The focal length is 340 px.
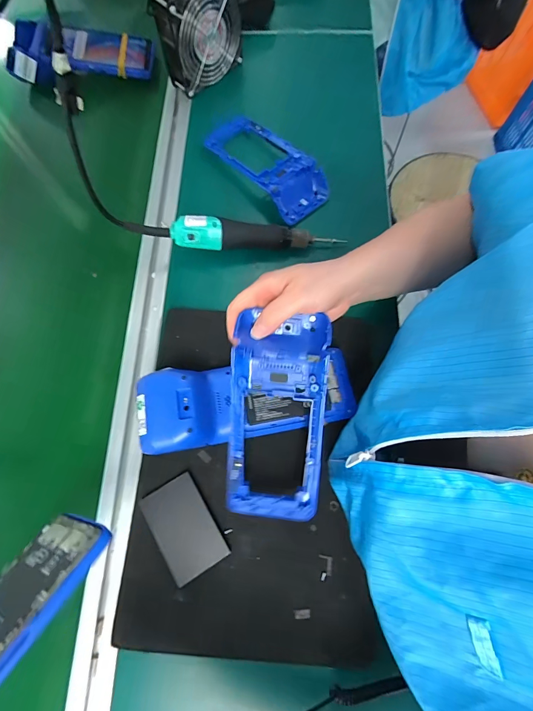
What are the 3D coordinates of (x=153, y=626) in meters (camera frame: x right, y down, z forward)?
(-0.107, 0.257, 0.324)

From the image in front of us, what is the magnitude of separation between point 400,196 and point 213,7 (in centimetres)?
50.3

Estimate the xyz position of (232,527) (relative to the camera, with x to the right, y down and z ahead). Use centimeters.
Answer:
(-3.5, 17.6, 34.9)

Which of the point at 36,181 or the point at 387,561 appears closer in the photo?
the point at 387,561

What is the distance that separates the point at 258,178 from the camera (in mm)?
454

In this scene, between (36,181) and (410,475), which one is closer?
(410,475)

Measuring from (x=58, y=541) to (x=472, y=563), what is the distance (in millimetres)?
280

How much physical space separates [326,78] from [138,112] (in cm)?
36.3

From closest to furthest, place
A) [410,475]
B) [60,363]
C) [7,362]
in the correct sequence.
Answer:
[410,475], [7,362], [60,363]

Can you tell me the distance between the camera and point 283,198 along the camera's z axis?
1.496ft

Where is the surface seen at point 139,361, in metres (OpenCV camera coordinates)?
(-0.165, 0.008, 0.443)

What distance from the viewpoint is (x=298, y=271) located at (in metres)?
0.297

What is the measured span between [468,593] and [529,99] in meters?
1.759

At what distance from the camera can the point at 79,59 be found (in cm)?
50.8

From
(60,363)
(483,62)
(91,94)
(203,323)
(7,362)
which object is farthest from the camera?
(483,62)

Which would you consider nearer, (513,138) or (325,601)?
(325,601)

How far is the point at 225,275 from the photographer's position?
1.469 ft

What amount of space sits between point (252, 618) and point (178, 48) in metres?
0.693

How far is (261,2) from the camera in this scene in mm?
556

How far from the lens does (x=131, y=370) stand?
0.445 metres

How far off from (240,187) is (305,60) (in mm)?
336

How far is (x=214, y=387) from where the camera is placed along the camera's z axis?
0.370m

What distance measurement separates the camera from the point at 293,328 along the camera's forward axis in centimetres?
31.2
